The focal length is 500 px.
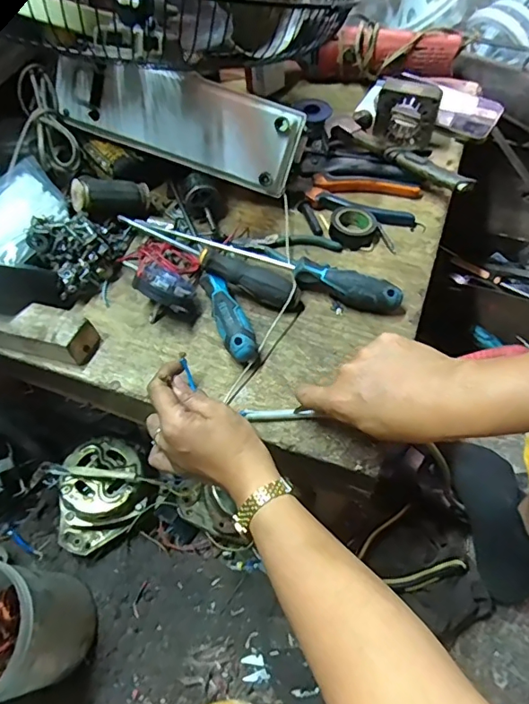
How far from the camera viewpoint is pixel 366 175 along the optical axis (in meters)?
0.630

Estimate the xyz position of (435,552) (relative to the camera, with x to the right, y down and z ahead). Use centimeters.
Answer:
(21.5, 25.2, 62.7)

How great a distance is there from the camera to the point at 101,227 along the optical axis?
54.6cm

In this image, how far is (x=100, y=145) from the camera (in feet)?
1.968

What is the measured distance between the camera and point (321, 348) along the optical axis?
497 mm

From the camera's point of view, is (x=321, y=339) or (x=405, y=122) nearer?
(x=321, y=339)

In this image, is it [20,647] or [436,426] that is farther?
[20,647]

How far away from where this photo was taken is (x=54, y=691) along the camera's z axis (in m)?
0.619

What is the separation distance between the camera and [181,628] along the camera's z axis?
64.2 centimetres

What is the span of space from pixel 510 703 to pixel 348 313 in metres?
0.509

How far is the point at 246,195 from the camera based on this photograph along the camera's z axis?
61.3 cm

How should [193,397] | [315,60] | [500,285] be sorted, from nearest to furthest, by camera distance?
[193,397]
[315,60]
[500,285]

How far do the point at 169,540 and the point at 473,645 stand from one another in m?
0.417

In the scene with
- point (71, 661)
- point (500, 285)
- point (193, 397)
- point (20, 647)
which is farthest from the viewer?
point (500, 285)

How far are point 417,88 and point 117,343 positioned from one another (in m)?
0.468

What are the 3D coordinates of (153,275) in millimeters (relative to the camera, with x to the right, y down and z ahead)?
(-109, -76, 493)

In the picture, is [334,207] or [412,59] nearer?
[334,207]

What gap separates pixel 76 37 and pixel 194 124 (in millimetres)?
139

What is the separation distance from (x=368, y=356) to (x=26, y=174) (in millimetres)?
439

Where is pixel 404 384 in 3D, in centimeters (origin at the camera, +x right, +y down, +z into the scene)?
(10.1, 2.4, 36.0)

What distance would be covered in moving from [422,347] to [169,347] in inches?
9.83

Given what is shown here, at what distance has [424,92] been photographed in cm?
60.4

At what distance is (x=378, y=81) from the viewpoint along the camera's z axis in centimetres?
73.2
